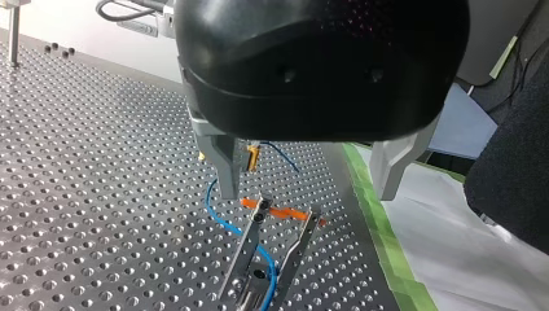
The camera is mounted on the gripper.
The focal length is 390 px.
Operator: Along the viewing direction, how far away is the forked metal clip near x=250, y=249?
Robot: 7.2 inches.
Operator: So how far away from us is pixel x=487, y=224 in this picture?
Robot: 30.3 inches.
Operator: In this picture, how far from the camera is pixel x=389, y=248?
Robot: 19.8 inches.
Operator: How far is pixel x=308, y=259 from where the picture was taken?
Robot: 16.9 inches.
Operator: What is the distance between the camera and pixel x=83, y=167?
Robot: 16.9 inches.
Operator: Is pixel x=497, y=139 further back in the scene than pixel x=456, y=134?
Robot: No.
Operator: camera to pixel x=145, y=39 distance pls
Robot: 43.7 inches.
